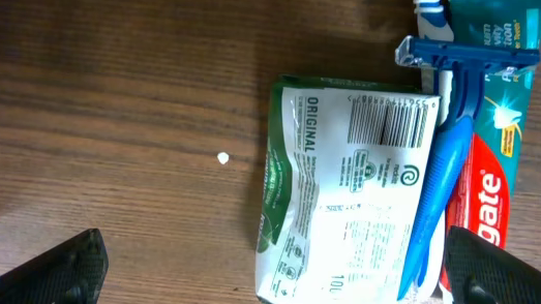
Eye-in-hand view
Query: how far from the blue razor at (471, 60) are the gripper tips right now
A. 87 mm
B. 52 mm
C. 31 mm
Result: A. 87 mm
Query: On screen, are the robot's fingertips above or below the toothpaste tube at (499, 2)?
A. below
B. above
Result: A. below
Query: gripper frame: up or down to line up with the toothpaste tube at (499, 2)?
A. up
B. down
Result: A. up
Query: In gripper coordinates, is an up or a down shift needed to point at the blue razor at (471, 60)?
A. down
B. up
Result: B. up
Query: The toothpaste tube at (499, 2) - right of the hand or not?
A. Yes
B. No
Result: A. Yes
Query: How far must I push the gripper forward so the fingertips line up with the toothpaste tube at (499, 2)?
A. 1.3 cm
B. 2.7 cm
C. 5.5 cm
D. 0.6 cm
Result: C. 5.5 cm
